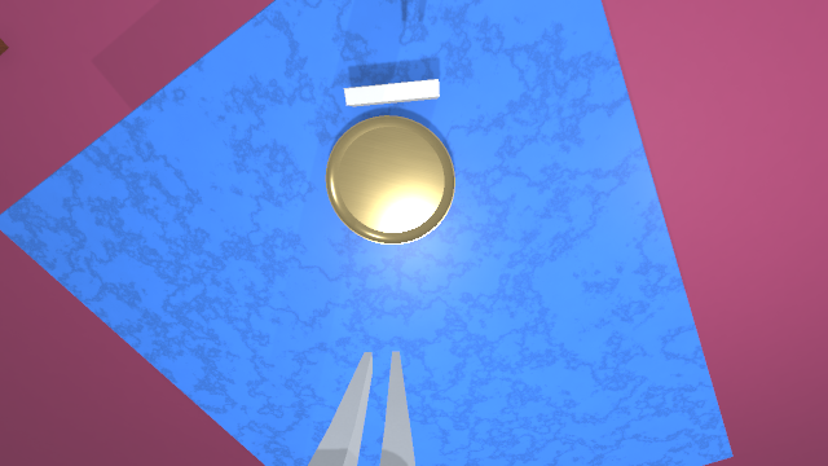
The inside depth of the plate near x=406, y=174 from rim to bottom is 1.3 centimeters.
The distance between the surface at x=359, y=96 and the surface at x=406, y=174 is 11.5 centimeters.
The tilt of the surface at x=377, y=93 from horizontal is 0 degrees.
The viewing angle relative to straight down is 21 degrees.
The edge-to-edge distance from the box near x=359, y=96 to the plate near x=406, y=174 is 1.4 centimeters.
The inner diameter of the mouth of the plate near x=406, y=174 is 17.1 centimeters.
